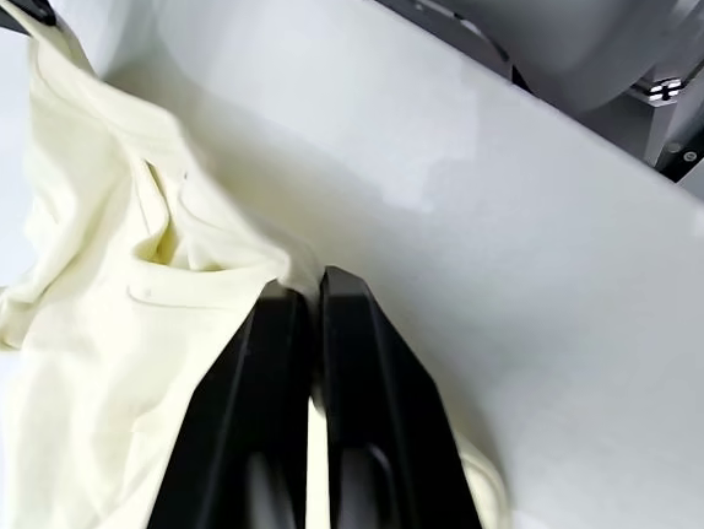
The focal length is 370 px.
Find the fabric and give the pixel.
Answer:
[109, 329]

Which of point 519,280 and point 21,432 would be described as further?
point 21,432

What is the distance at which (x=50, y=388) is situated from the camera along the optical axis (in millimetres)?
201

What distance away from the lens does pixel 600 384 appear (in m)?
0.079

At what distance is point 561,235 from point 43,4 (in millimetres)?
208

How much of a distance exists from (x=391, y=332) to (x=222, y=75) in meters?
0.140

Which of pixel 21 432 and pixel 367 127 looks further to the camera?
pixel 21 432

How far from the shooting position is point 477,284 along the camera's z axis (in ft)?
0.305

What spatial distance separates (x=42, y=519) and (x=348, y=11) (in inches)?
12.18

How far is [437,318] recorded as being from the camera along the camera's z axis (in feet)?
0.323

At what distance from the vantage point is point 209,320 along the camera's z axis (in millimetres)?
132

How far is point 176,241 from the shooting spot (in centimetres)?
15.2

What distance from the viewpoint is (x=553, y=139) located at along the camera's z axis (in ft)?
0.281

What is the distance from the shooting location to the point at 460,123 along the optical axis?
0.097 m

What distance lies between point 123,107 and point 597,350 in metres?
0.176

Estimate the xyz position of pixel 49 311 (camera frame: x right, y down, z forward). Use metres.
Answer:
(-0.171, 0.027, 0.206)

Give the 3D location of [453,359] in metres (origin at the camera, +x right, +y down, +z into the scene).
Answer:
(0.026, 0.024, 0.095)

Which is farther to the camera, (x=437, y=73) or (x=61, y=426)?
(x=61, y=426)
